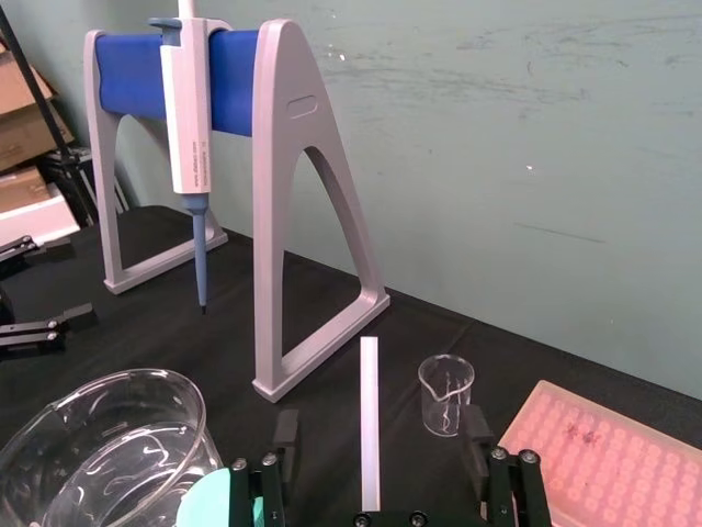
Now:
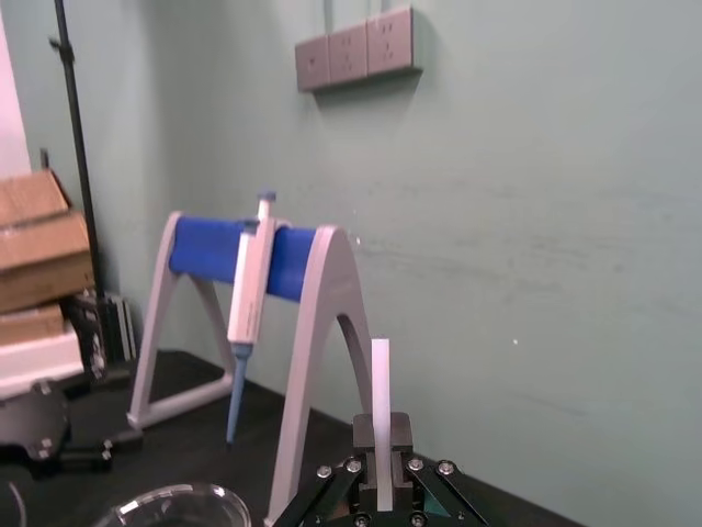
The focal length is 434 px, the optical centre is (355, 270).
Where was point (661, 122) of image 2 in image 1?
out of view
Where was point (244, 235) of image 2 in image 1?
[165, 47]
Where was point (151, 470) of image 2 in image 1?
[134, 335]
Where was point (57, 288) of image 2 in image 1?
[27, 148]
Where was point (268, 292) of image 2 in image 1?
[214, 126]
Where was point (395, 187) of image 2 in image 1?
out of view
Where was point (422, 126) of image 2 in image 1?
out of view
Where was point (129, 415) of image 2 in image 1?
[106, 281]
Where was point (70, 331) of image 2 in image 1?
[57, 194]
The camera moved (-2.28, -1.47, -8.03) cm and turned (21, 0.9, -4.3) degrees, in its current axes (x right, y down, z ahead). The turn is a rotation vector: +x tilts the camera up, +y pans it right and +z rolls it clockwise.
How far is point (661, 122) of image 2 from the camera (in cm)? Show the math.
Same point in image 1: out of view, so can't triangulate
Depth by eye ~ 51.3 cm
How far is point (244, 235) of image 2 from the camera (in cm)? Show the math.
Same point in image 1: (165, 47)
Lens distortion: small
With the camera's turn undone = (165, 47) rotated by (-21, -0.9, 4.3) degrees = (188, 210)
Disparity in x = 188 - 244 = -56 px
Pixels from centre = 188 - 355 = -167 px
Depth = (focal length * move right - pixels from centre * move ahead) / disparity = (434 * (-2.28) - (-167) * (-8.03)) / (-56) = (-989.52 - 1341.01) / (-56) = -2330.53 / (-56) = 41.6 cm
